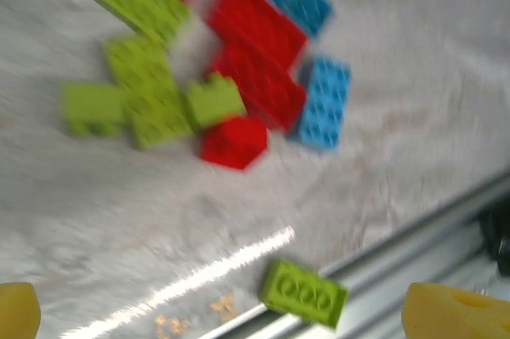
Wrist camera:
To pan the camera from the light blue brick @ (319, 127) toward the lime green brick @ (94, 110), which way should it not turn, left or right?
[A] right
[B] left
[A]
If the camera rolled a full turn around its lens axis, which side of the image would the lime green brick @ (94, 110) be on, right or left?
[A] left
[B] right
[A]
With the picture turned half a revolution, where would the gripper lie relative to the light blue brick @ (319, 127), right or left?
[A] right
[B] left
[A]
